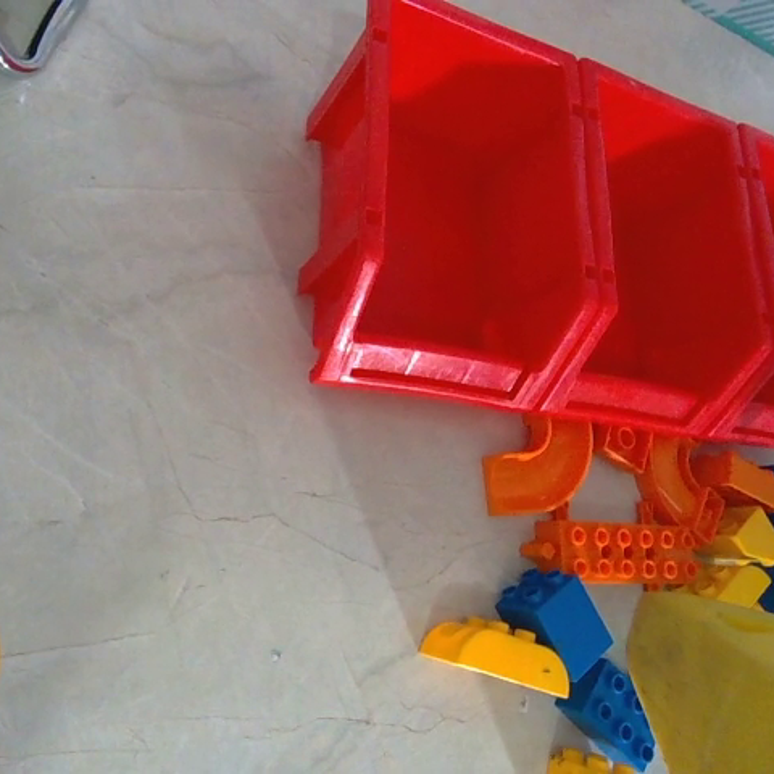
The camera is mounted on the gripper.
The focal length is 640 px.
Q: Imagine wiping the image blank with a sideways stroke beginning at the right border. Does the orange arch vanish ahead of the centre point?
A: yes
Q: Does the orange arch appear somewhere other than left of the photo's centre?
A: yes
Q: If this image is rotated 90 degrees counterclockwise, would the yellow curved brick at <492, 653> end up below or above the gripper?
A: above
